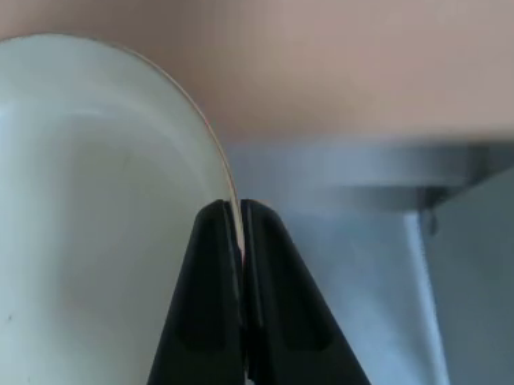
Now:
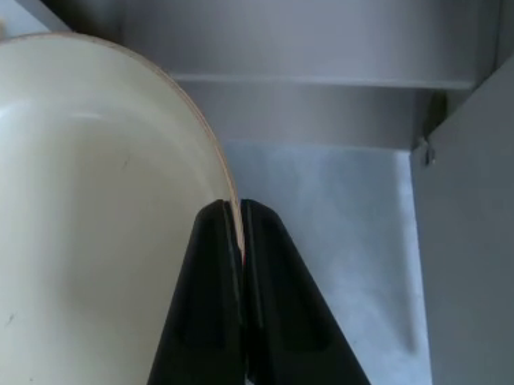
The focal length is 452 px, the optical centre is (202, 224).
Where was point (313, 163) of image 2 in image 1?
[327, 223]
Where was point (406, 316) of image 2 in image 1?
[427, 365]
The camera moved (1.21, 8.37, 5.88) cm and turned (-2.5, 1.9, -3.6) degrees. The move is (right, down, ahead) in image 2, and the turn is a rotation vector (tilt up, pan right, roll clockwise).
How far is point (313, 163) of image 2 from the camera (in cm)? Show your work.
In image 1: (327, 223)
Lens distortion: small
Corrected for the turn = (327, 223) rotated by (2.5, -1.9, 3.6) degrees = (312, 211)
Disparity in y = 211 - 163 = 48 px
Pixels from centre = 211 - 224 = -13 px
Depth = (focal length * move down - pixels from centre * move ahead) / disparity = (452 * 8.37 - (-13) * 5.88) / 48 = (3783.24 - (-76.44)) / 48 = 3859.68 / 48 = 80.4 cm
